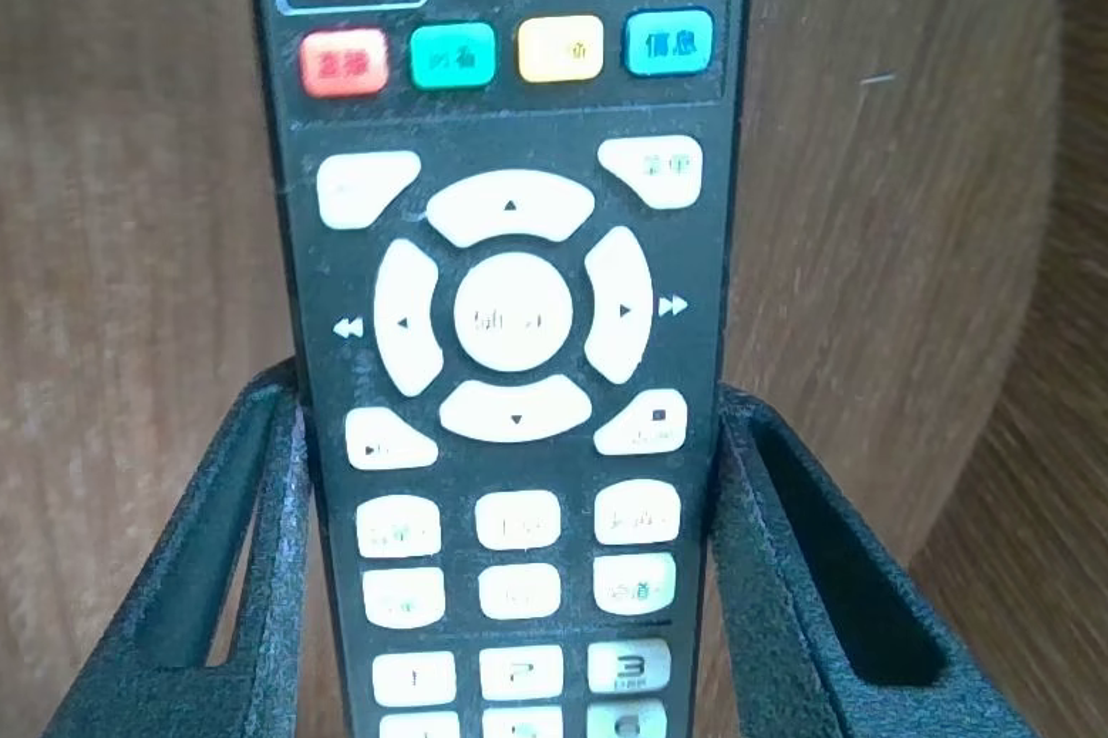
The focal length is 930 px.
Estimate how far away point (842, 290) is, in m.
0.18
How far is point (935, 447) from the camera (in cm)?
19.5
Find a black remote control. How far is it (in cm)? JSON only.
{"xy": [512, 316], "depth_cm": 10.2}
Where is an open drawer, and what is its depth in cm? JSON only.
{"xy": [23, 259], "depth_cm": 18.5}
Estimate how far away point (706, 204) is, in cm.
9.8
